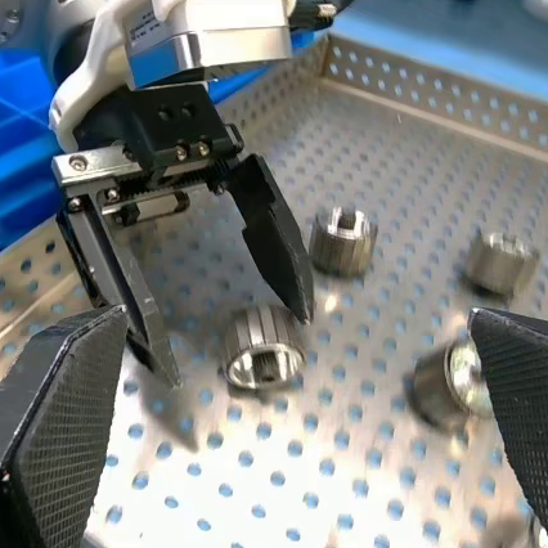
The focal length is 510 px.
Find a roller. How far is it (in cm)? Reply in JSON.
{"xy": [264, 345], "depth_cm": 22.3}
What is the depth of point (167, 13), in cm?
13.7
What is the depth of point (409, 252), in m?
0.289
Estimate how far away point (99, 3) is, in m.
0.212
